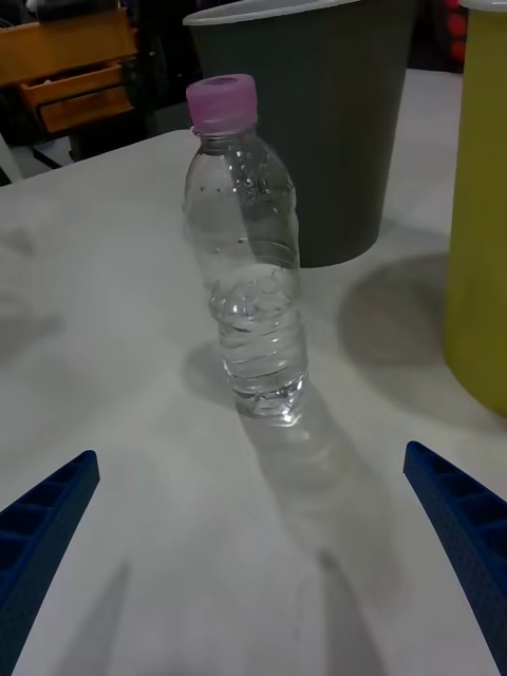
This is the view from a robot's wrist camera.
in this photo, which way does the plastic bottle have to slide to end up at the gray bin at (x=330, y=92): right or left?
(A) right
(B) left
A
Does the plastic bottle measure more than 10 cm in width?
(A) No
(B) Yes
A
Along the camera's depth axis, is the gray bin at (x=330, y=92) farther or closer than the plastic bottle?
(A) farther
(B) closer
A
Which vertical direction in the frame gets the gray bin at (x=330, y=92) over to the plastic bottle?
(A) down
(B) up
A
